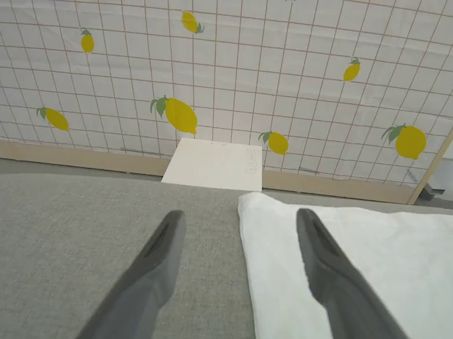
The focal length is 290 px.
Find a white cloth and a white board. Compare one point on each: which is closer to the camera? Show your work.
White cloth: at (412, 301), depth ≈ 18.6 cm
White board: at (214, 166), depth ≈ 68.7 cm
Comparison: 18.6 < 68.7
Closer: white cloth
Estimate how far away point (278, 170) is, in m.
0.81
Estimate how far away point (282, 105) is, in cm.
69.4
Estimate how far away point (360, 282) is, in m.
0.08
